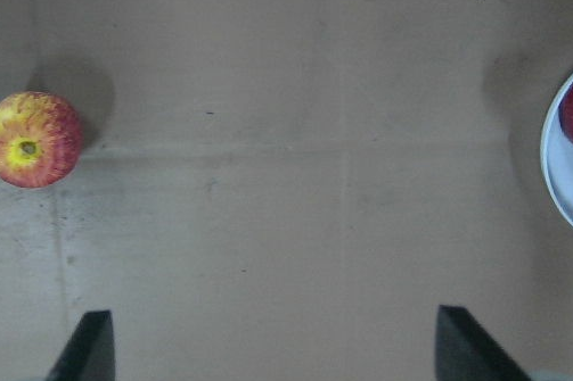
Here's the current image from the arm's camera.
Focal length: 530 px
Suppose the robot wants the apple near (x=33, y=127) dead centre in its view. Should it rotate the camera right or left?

Left.

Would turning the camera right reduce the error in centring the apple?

No.

